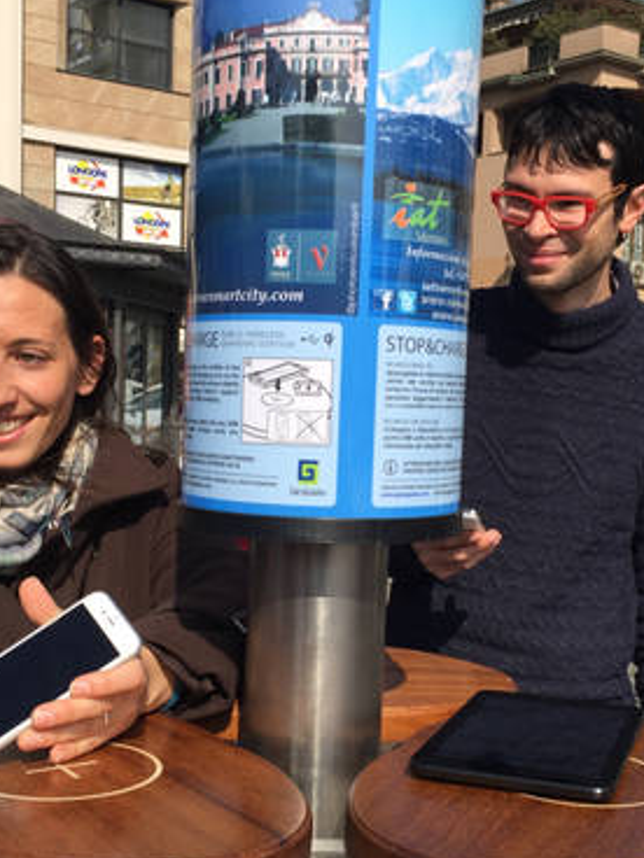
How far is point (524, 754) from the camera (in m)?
1.39
